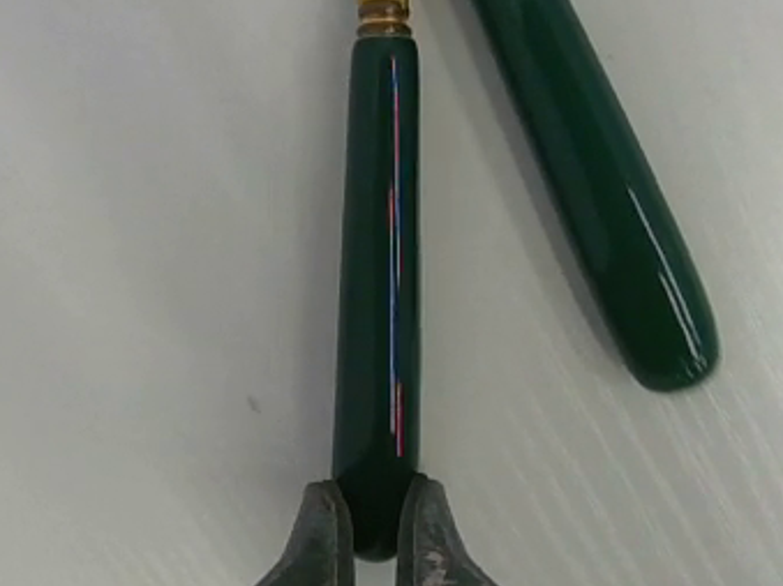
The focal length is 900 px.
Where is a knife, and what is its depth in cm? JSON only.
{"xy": [645, 284], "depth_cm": 12.9}
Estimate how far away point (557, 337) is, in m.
0.141
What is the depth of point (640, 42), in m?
0.128
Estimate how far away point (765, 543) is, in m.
0.146
